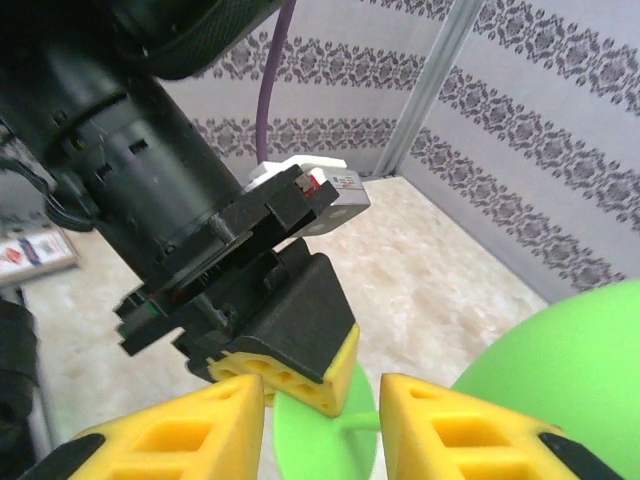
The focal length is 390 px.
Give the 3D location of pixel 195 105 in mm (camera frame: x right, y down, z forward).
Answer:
(-179, -199, 562)

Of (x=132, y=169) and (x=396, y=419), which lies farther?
(x=132, y=169)

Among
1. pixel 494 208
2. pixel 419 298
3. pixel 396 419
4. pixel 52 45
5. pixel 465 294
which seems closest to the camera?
pixel 396 419

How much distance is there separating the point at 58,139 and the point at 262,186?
0.073 m

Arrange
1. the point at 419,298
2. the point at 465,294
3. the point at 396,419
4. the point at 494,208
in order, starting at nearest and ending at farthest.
the point at 396,419
the point at 419,298
the point at 465,294
the point at 494,208

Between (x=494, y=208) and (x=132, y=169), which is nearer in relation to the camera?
(x=132, y=169)

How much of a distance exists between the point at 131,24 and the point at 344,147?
0.702 m

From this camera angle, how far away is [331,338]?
0.159m

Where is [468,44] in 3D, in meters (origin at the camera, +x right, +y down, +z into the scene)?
(0.282, -0.380, 0.741)

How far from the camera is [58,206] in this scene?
13.7 cm

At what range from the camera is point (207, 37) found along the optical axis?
0.139 metres

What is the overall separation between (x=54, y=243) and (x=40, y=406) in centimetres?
18.6

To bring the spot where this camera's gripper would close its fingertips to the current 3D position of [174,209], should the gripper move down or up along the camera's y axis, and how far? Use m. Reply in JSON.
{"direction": "up", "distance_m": 0.048}

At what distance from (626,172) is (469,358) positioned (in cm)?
38.0

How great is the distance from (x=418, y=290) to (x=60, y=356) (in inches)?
18.21

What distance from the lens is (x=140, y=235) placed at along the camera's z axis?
141mm

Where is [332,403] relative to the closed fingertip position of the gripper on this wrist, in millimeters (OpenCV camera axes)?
(4, 29, 66)

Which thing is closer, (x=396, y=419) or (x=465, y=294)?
(x=396, y=419)

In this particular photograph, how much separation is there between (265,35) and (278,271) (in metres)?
0.497

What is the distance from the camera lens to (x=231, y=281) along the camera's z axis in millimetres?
143

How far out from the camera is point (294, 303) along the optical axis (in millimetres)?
151

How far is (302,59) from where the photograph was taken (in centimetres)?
61.2

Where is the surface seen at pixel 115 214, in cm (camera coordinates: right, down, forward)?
(-7.3, -1.1, 14.0)

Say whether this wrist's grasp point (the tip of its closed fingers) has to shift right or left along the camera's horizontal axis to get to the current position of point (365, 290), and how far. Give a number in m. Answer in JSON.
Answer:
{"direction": "right", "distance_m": 0.065}

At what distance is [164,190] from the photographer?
139mm

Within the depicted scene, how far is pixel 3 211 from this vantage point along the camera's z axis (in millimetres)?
502

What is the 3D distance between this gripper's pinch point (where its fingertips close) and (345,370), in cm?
6.9
